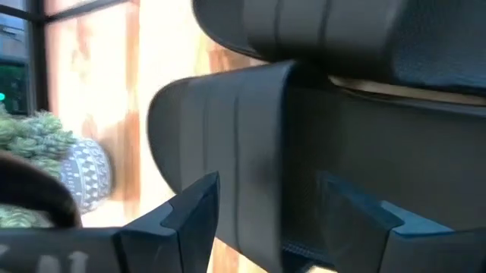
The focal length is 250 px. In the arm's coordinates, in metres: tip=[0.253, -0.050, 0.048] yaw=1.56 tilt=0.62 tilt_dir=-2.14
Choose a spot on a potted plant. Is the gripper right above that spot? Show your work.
Potted plant: at (52, 167)
Where the gripper would land: (268, 181)
Gap right in the picture ~ -0.222 m
Gap up in the picture ~ -0.009 m (measured in the arm's xy plane; from this camera angle, the point appears above the landing spot)
Picture right, in the arm's axes = (cos(yaw), sin(yaw)) = (cos(1.56), sin(1.56)) = (0.011, 1.000)
Picture up, in the arm's axes = (-sin(yaw), cos(yaw)) = (-1.000, 0.011)
Move = gap right * picture right + gap up * picture up = -0.222 * (0.011, 1.000) + (-0.009) * (-1.000, 0.011) = (0.007, -0.222) m
New position = tip + move = (0.253, -0.050) + (0.007, -0.222) = (0.260, -0.272) m
Distance to move = sqrt(0.007**2 + (-0.222)**2) = 0.222 m
Lined up (within 0.02 m)? 0.222 >= 0.02, so no
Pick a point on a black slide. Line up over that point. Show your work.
Black slide: at (333, 144)
Where the gripper would land: (268, 181)
Gap right in the picture ~ 0.021 m
Gap up in the picture ~ 0.015 m
Picture right, in the arm's axes = (cos(yaw), sin(yaw)) = (cos(1.56), sin(1.56)) = (0.011, 1.000)
Picture up, in the arm's axes = (-sin(yaw), cos(yaw)) = (-1.000, 0.011)
Move = gap right * picture right + gap up * picture up = 0.021 * (0.011, 1.000) + 0.015 * (-1.000, 0.011) = (-0.015, 0.021) m
New position = tip + move = (0.253, -0.050) + (-0.015, 0.021) = (0.238, -0.029) m
Distance to move = sqrt((-0.015)**2 + 0.021**2) = 0.026 m
Already lined up (within 0.02 m)? 0.026 >= 0.02, so no
